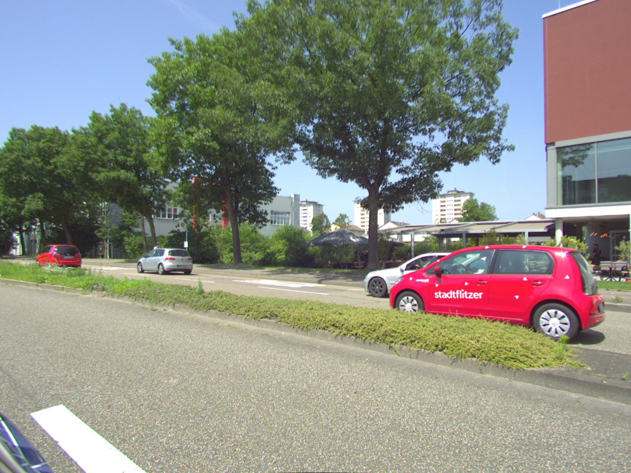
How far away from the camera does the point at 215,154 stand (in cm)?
2458

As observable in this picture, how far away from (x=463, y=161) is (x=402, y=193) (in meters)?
4.58

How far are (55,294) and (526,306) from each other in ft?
41.9

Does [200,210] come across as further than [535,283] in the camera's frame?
Yes

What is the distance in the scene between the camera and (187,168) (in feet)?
101

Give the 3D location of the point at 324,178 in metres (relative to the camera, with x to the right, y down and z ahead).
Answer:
(0.58, -3.60, 25.23)

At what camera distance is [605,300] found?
541 cm

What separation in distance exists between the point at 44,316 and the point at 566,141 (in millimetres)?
23946

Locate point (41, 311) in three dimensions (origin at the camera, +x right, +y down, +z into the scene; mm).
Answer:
(-6096, 1623, 8820)

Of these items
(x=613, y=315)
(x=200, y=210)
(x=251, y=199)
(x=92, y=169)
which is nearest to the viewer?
(x=613, y=315)

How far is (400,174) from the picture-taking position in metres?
20.1

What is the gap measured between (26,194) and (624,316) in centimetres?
5957

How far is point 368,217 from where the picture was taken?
812 inches

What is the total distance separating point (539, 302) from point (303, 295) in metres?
7.31

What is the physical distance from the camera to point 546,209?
2164 centimetres

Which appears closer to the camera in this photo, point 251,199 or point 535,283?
point 535,283

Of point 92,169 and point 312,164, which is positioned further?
point 92,169

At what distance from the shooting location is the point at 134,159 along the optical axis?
33.5 m

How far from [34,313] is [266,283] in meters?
9.60

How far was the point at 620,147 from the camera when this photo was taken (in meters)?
20.0

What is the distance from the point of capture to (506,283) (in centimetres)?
628

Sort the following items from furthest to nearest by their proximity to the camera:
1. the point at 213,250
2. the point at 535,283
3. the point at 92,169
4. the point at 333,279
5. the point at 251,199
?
the point at 213,250, the point at 92,169, the point at 251,199, the point at 333,279, the point at 535,283

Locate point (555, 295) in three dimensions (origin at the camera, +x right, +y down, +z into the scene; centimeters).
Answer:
(356, 84, 581)
